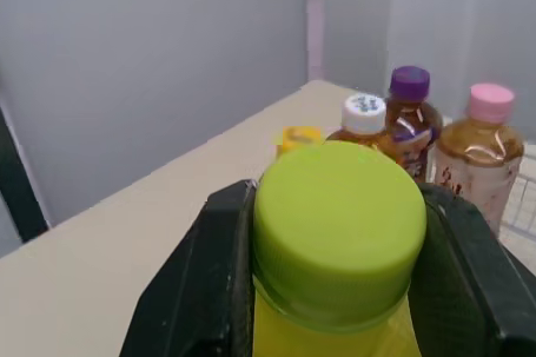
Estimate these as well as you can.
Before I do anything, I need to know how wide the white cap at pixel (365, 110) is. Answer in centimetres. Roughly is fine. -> 3 centimetres
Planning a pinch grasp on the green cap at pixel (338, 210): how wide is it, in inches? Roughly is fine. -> 1 inch
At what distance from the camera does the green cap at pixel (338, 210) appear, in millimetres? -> 81 millimetres
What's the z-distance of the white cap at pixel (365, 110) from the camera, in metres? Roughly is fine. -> 0.33 metres
